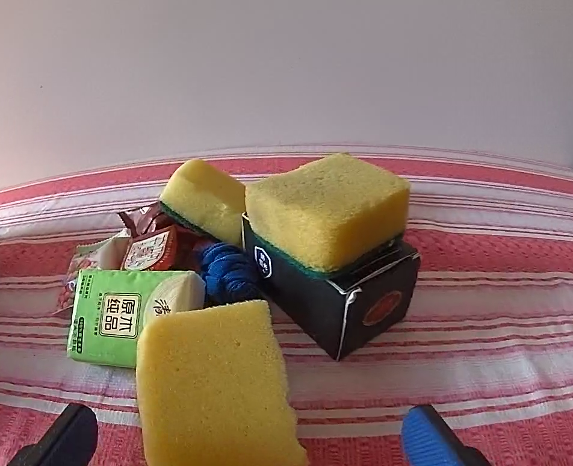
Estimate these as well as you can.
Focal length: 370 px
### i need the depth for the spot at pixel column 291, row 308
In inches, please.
Estimated at 7.9 inches.

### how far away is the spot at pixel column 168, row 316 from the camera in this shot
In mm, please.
137 millimeters, roughly.

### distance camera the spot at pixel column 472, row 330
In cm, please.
Roughly 19.6 centimeters.

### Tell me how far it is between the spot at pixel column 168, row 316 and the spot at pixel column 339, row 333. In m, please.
Roughly 0.079 meters in a straight line.

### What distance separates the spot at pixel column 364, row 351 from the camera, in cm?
The camera is 18.6 centimeters from the spot at pixel column 364, row 351.

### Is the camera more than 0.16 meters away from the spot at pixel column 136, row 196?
Yes.

